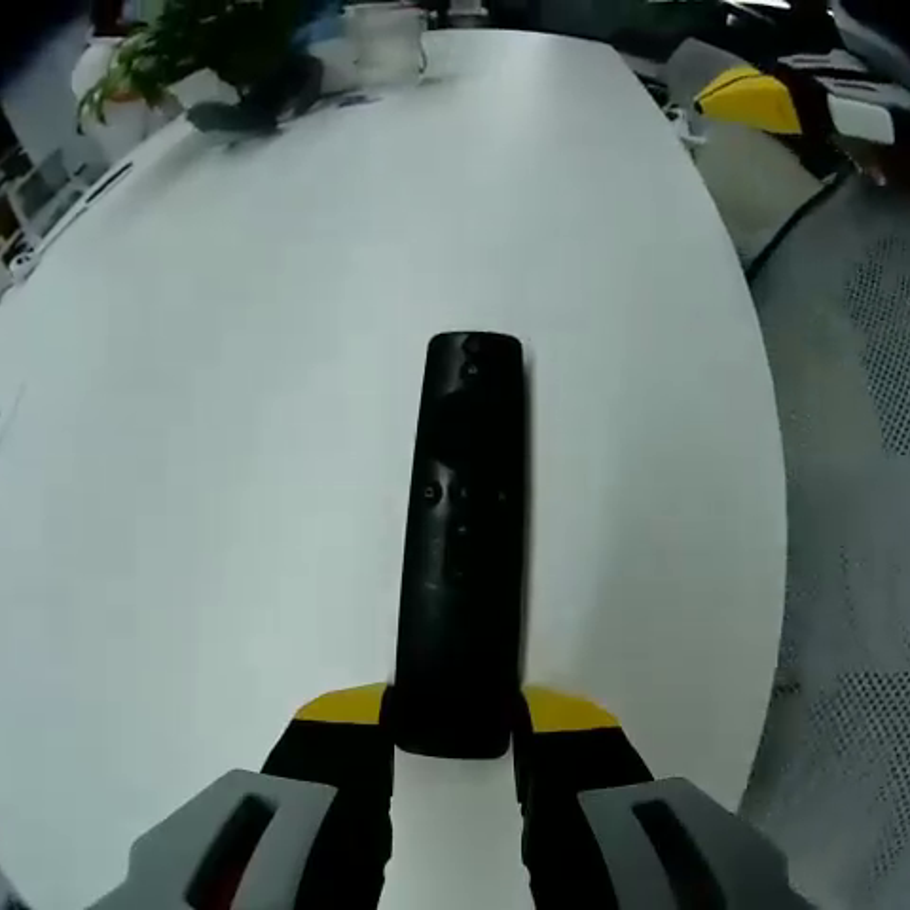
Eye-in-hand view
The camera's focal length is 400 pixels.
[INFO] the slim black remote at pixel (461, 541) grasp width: 3.7 cm.
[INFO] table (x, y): (213, 474)
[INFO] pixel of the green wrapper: No green wrapper in view.
